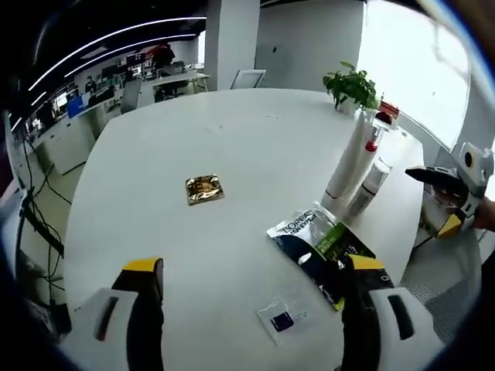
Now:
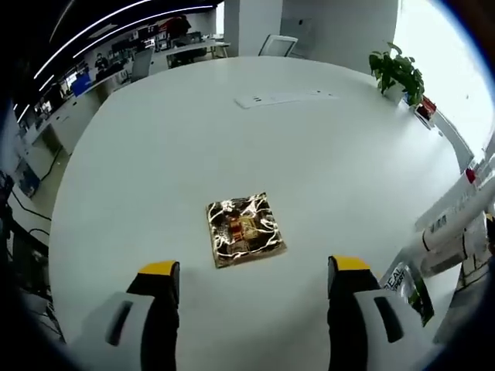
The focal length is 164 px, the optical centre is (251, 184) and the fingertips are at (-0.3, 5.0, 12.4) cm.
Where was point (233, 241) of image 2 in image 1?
[197, 194]
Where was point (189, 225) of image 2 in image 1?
[171, 197]
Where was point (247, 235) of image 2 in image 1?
[204, 190]
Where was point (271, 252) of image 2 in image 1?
[215, 195]
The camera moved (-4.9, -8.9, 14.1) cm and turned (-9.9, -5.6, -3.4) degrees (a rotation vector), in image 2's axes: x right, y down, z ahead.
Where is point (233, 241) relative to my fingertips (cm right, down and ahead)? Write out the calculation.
Match in image 1: (197, 194)
Lens distortion: small
Corrected for the turn = (197, 194) rotated by (9.9, 5.6, 3.4) degrees = (214, 163)
Disparity in y = 163 - 241 = -78 px
Pixels from centre = 163 - 184 = -21 px
Depth = (focal length × move down - pixels from centre × move ahead) / disparity = (164 × (-8.9) - (-21) × 14.1) / (-78) = (-1459.6 - (-296.1)) / (-78) = -1163.5 / (-78) = 14.9 cm
Right of the camera ≈ -1.7 cm
Down from the camera ≈ 5.4 cm
From the fingertips = (right, down, depth) - fingertips = (-1.7, 5.4, 14.9) - (-0.3, 5.0, 12.4) = (-1.4, 0.4, 2.5) cm
Would the fingertips close on that exact spot? no
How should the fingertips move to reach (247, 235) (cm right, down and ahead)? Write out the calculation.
Match in image 1: (204, 190)
Lens distortion: small
Corrected for the turn = (204, 190) rotated by (9.9, 5.6, 3.4) degrees = (221, 159)
Disparity in y = 159 - 235 = -76 px
Pixels from centre = 159 - 184 = -25 px
Depth = (focal length × move down - pixels from centre × move ahead) / disparity = (164 × (-8.9) - (-25) × 14.1) / (-76) = (-1459.6 - (-352.5)) / (-76) = -1107.1 / (-76) = 14.6 cm
Right of the camera ≈ -0.4 cm
Down from the camera ≈ 4.7 cm
From the fingertips = (right, down, depth) - fingertips = (-0.4, 4.7, 14.6) - (-0.3, 5.0, 12.4) = (-0.1, -0.3, 2.2) cm
Would the fingertips close on that exact spot? no
